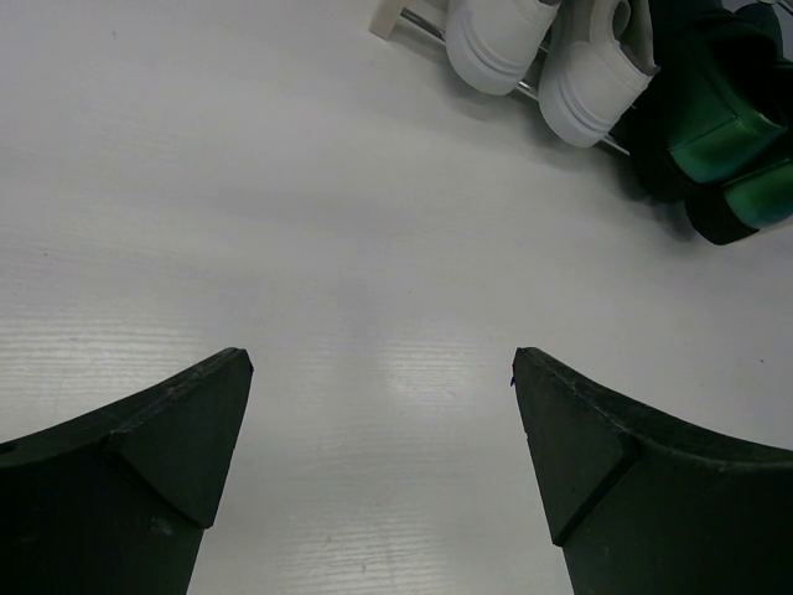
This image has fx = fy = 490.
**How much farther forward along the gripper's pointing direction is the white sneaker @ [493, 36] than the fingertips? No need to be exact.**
Something like 0.29 m.

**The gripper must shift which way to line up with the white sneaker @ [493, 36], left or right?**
Should be right.

